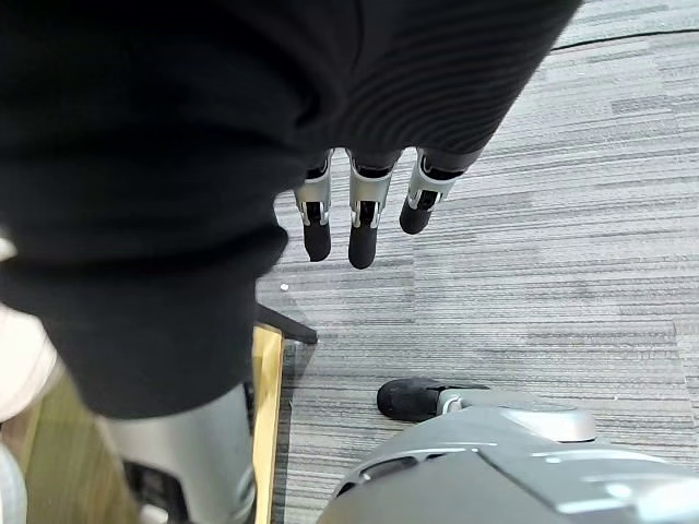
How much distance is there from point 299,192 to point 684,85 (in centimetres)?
76.0

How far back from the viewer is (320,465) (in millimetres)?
520

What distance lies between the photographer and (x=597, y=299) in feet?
1.571

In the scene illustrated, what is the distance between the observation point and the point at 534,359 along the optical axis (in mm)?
480

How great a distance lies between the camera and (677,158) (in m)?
0.496

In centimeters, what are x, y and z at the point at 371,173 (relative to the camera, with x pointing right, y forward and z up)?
(1.3, 13.4, 4.2)

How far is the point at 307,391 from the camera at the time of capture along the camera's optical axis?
0.556m

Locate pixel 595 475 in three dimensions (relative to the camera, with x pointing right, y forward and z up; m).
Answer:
(0.081, 0.101, -0.063)

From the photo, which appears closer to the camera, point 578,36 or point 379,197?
point 379,197

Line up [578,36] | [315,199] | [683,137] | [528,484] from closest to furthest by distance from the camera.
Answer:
[528,484], [315,199], [683,137], [578,36]

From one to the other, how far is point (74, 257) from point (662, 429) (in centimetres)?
63.0

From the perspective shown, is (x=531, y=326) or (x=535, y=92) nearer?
(x=531, y=326)

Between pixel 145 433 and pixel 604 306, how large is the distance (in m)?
0.593

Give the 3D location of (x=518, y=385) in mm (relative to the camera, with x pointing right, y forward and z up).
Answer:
(261, 476, -163)

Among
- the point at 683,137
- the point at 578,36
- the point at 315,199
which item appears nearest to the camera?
the point at 315,199

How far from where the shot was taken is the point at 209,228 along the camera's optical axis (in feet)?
0.161

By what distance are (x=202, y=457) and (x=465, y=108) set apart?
0.287 ft

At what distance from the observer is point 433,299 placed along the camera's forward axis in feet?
1.771

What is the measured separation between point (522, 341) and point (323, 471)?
36.7 centimetres

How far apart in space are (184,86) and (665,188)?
0.696 meters

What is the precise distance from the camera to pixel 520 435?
0.160 m

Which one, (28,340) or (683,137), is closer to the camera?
(28,340)

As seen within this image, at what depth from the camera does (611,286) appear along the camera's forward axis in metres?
0.478
